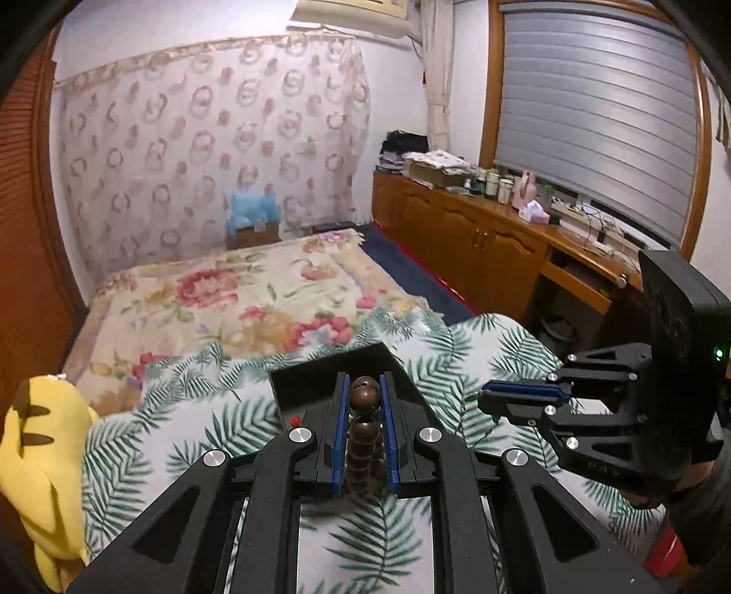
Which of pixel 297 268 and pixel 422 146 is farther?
pixel 422 146

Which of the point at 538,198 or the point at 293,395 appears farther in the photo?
the point at 538,198

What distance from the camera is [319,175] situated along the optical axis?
1878 mm

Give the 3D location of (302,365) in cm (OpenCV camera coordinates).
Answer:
(-6.3, 5.4, 27.3)

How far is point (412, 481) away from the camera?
0.211 feet

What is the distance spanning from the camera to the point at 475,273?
4.893ft

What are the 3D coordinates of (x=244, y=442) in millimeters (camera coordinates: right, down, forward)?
(-125, 136, 249)

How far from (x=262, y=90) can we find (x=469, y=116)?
1457 millimetres

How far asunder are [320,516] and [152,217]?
2.020 m

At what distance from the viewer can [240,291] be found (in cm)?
97.2

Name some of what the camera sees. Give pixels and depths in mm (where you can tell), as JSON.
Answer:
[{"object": "box", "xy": [302, 393], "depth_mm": 284}, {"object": "yellow plush toy", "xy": [41, 462]}]

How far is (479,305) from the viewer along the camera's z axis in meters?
1.525

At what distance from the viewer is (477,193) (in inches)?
62.72

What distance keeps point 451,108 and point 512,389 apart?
7.411 feet

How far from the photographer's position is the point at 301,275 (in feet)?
3.588

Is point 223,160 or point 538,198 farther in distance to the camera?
point 223,160

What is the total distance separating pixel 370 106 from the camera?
1733mm

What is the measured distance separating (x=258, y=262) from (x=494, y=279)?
117.7cm
